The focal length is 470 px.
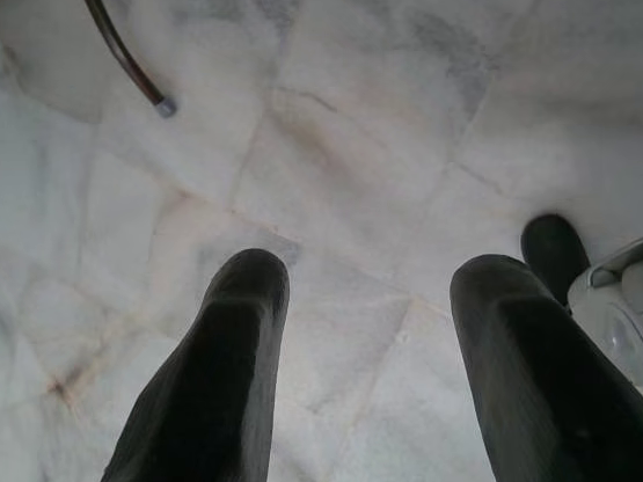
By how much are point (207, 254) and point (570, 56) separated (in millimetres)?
565

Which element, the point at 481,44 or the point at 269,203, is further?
the point at 269,203

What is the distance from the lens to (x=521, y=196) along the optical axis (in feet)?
1.96

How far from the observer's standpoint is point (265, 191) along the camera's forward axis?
709mm

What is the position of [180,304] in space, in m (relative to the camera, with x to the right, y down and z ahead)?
(-0.231, 0.104, 0.793)

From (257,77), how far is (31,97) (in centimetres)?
45.7

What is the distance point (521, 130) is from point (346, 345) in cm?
37.4

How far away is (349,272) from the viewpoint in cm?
68.1

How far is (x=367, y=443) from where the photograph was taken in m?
0.71

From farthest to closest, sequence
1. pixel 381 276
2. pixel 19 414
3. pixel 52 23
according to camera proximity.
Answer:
pixel 19 414 → pixel 52 23 → pixel 381 276

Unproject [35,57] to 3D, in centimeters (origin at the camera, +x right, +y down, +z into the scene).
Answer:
(-49.8, -32.0, 86.2)

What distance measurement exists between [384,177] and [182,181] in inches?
12.63

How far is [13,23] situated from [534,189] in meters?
0.91

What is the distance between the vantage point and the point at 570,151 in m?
0.57

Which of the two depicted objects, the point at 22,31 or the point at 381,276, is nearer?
the point at 381,276

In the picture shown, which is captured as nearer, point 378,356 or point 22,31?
point 378,356

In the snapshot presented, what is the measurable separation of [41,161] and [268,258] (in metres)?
0.93

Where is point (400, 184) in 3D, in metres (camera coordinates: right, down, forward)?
(0.105, -0.075, 0.643)

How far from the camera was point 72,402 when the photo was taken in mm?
905

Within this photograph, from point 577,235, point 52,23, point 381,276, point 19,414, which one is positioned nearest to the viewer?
point 577,235

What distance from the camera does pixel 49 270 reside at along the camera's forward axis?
2.905ft

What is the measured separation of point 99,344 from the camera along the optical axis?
86.6cm

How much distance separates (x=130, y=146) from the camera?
798 mm
